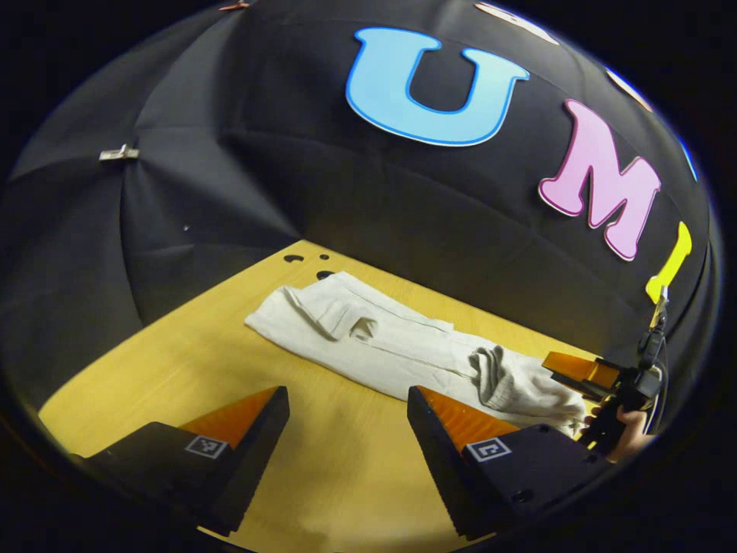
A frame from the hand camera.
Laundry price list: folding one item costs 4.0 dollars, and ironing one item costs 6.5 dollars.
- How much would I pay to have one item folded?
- Folding one item costs 4.0 dollars.
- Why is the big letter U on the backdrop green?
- The letter U is actually light blue, not green.
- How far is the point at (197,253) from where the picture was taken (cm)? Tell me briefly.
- That's 51.7 cm.
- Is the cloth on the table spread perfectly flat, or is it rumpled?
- Partly folded and rumpled
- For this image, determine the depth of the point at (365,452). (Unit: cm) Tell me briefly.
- Somewhere near 18.5 cm.
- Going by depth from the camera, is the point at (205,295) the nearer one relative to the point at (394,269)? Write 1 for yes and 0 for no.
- 1
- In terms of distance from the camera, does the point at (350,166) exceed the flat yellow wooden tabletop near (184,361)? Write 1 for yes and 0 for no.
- 1
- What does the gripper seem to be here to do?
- It looks like the grippers are being used to fold or straighten a piece of clothing on the table.
